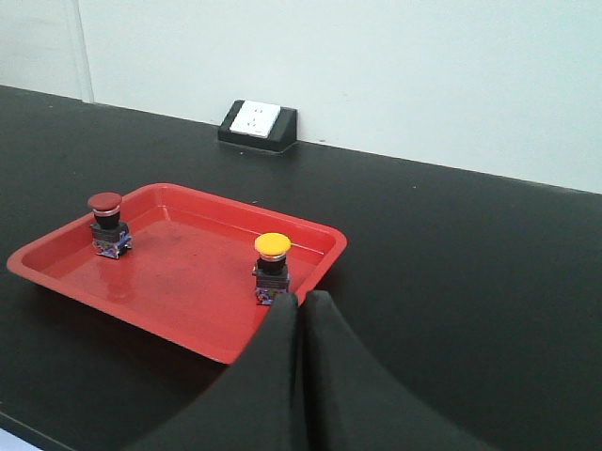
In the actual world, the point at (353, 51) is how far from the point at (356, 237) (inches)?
16.2
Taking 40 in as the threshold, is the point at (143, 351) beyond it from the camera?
no
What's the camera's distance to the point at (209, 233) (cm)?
64.9
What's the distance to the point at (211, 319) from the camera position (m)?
0.493
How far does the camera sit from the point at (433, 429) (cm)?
6.3
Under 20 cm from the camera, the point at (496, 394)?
no
